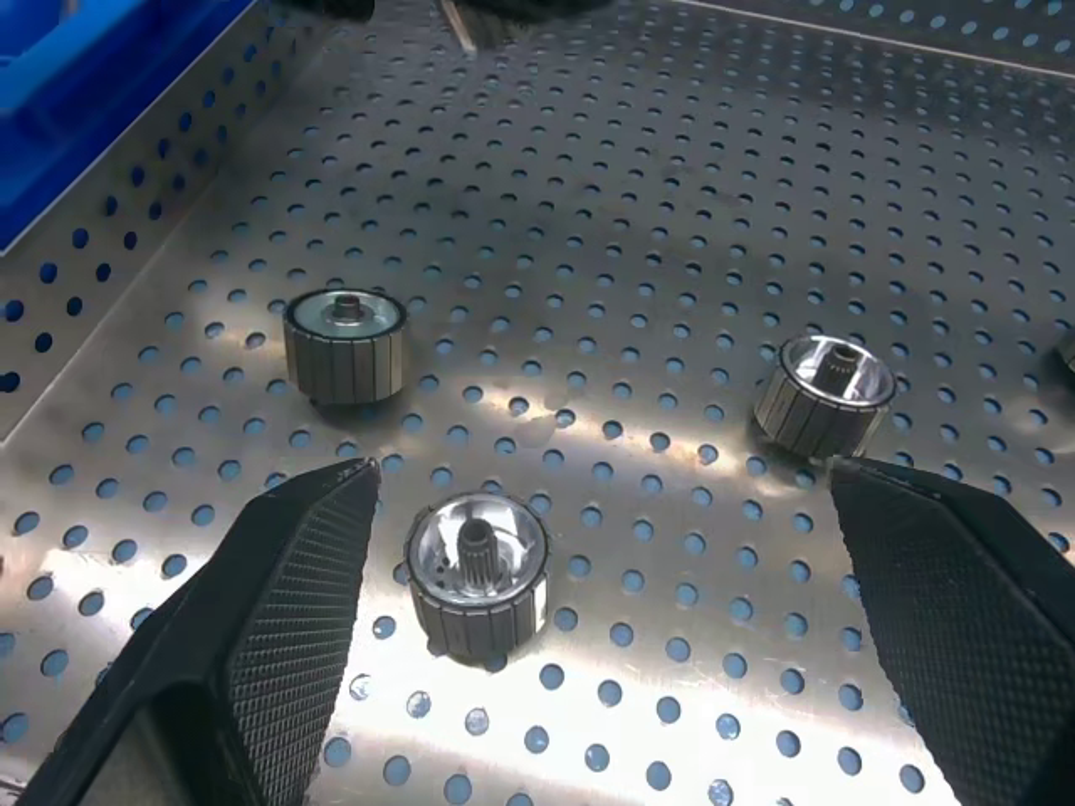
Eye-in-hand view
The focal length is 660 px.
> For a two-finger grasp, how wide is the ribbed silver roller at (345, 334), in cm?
3.7
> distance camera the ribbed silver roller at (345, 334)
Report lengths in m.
0.216
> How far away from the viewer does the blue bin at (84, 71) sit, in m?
0.235
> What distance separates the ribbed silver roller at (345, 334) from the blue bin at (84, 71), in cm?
14.1
